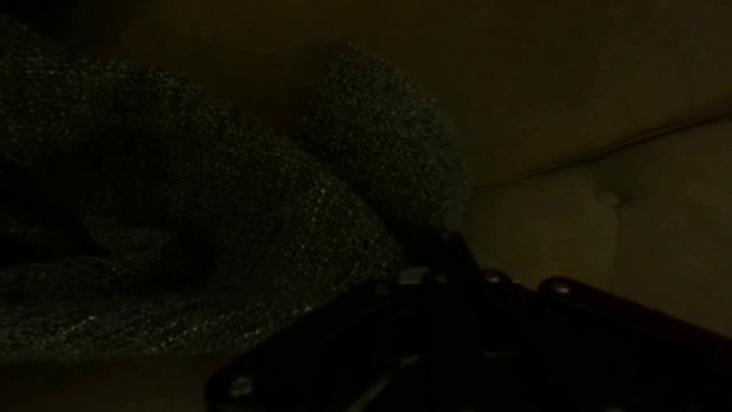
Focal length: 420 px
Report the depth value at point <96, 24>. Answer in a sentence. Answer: The image puts point <96, 24> at a depth of 22.2cm.
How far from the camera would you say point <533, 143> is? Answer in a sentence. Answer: The camera is separated from point <533, 143> by 31.7cm.
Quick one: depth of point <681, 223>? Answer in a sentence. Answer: In camera coordinates, point <681, 223> has a depth of 33.1cm.
